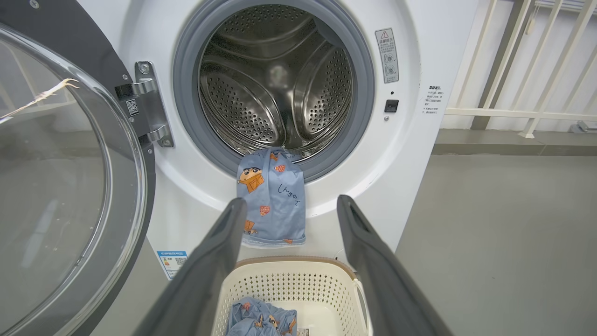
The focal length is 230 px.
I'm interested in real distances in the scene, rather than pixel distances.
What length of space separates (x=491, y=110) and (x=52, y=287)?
5.884 ft

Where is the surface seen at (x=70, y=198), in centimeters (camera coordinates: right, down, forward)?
(-24.1, 3.7, 23.2)

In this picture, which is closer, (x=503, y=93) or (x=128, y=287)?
(x=128, y=287)

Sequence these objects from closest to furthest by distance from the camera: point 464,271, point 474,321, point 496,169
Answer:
point 474,321, point 464,271, point 496,169

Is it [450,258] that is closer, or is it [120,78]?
[120,78]

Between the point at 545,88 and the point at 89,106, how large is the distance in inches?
75.50

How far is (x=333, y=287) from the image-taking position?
1.650 ft

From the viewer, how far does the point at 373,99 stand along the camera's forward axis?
383mm

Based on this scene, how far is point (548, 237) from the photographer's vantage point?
719 mm

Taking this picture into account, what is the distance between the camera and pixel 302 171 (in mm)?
443

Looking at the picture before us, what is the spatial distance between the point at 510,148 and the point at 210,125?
159.3cm

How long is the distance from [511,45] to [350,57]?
137.8 cm

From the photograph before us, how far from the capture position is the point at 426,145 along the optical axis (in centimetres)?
41.3

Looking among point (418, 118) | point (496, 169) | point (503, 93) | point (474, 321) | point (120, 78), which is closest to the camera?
point (120, 78)

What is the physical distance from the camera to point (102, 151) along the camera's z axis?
9.51 inches

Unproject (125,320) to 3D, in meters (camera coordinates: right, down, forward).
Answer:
(-0.377, 0.341, 0.480)

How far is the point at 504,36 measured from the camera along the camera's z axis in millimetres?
1128

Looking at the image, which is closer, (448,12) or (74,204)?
(74,204)

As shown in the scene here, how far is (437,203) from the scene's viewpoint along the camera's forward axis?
87.8cm

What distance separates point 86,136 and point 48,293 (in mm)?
156

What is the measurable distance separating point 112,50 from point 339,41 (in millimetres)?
301

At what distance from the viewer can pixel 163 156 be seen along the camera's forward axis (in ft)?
1.30

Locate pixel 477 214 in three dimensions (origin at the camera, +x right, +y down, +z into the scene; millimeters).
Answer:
(657, 186, 827)
